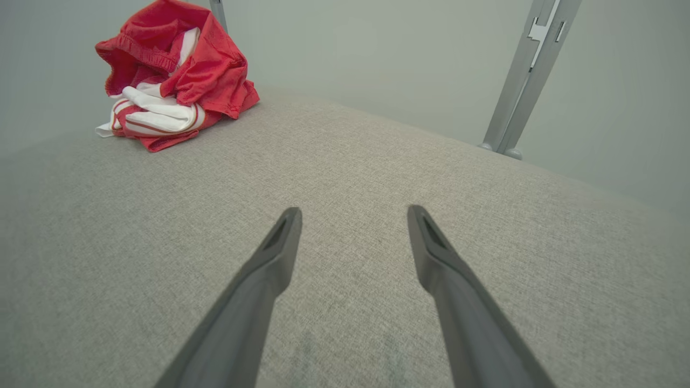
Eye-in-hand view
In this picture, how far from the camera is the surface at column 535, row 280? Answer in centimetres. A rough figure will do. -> About 18 cm from the camera.
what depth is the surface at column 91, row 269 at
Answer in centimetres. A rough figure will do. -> 20 cm from the camera.
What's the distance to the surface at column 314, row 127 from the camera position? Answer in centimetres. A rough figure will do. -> Approximately 37 cm.
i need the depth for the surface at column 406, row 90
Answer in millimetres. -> I'd say 690 mm.
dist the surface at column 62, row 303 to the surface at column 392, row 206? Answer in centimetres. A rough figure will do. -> Straight line: 26 cm.
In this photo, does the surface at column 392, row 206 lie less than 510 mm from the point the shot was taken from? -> yep
